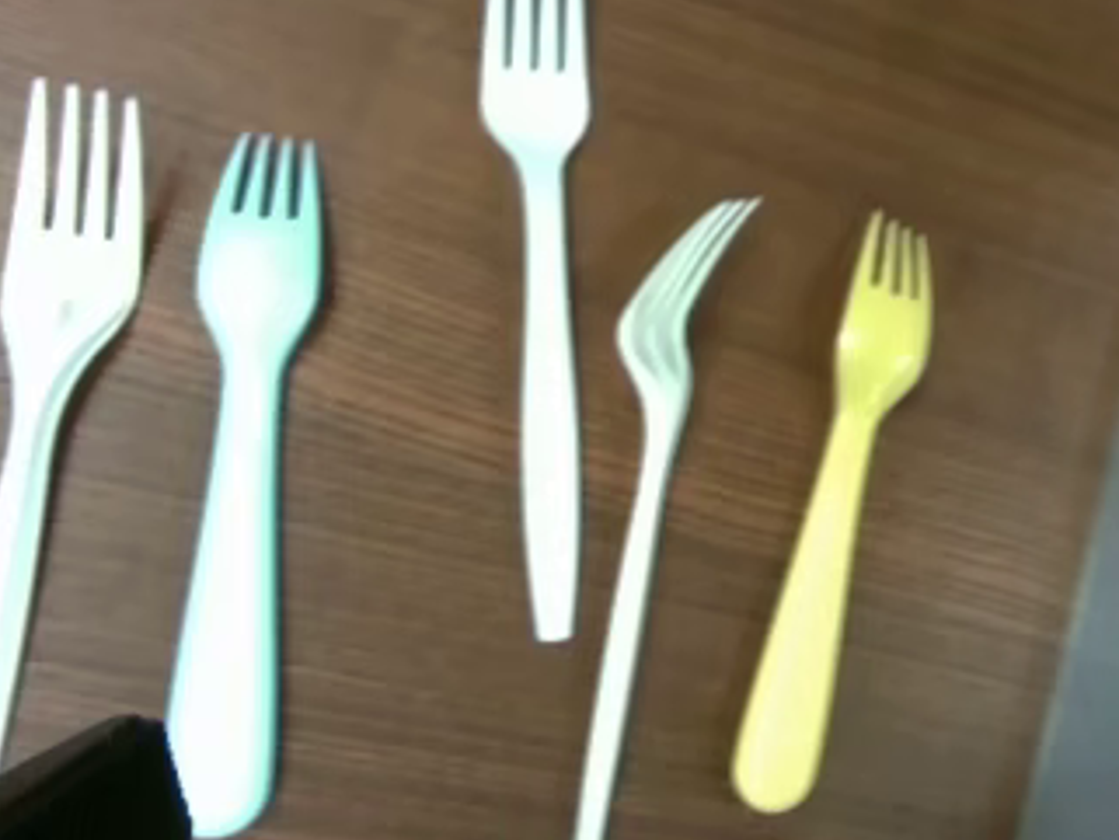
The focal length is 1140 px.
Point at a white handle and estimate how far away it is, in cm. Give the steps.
Position in the image: (221, 719)
Endpoints: (220, 838), (229, 364)
Size in pixels = √((229 - 220)² + (838 - 364)²) = 474 px
Real size ≈ 10.3 cm
Depth = focal length × real size / size in pixels = 1140 × 10.3 / 474 = 24.8 cm
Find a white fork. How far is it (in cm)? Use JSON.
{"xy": [531, 22], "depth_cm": 29.5}
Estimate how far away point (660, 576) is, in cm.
28.5
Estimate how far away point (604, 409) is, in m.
0.29
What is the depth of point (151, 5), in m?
0.27
